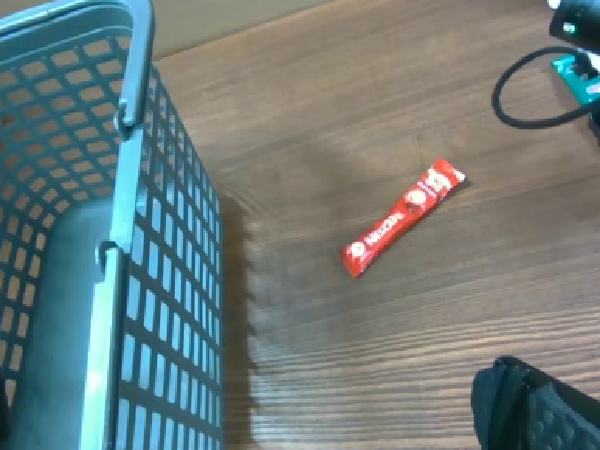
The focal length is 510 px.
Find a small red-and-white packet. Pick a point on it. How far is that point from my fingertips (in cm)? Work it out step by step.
Where the fingertips would meet: at (242, 383), depth ≈ 9.5 cm
Small red-and-white packet: at (441, 179), depth ≈ 52.2 cm
Forward = object depth - fingertip depth = 52.2 - 9.5 = 42.7 cm
Right of the fingertips ≈ 20.2 cm
Down from the fingertips ≈ -6.1 cm
Straight-line distance = √(forward² + right² + down²) = √(42.7² + 20.2² + (-6.1)²) = 47.6 cm
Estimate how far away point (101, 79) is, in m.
0.491
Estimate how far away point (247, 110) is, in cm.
68.3
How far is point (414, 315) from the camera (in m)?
0.475
